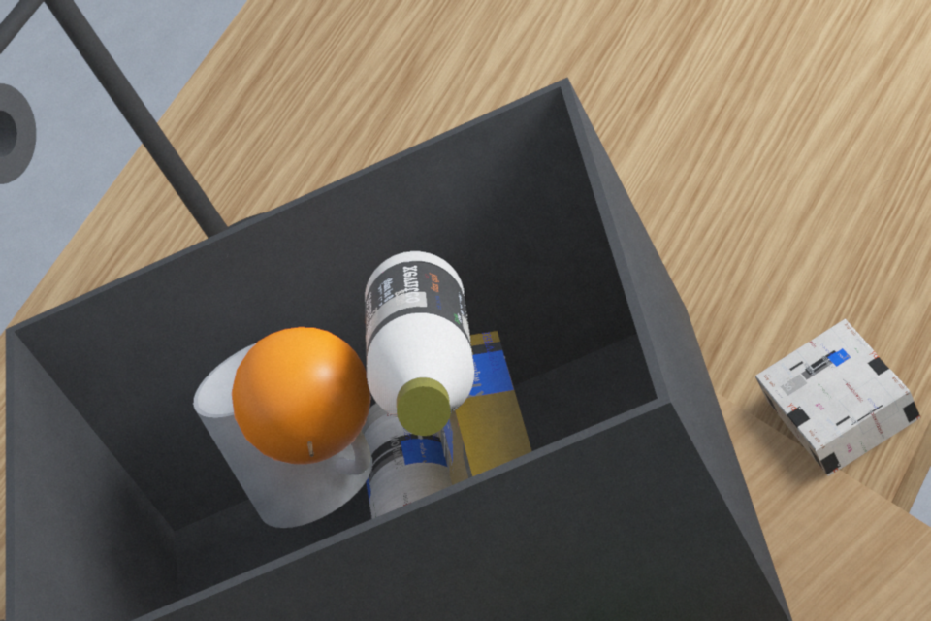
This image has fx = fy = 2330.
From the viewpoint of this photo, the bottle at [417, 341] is 1.32 meters away.
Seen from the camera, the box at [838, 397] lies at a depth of 1.44 meters.
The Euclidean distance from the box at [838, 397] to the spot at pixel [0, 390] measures 0.72 meters.
